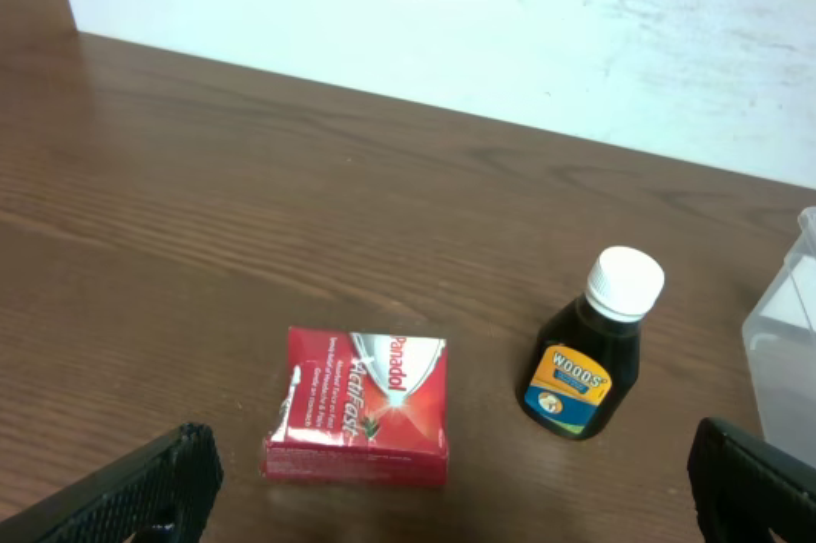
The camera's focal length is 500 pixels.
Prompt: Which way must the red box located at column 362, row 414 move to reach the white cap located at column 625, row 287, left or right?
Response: right

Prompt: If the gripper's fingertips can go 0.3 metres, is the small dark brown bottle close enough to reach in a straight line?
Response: yes

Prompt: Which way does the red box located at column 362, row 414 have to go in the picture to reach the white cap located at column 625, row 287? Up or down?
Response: up

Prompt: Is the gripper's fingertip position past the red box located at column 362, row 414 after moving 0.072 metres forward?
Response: no

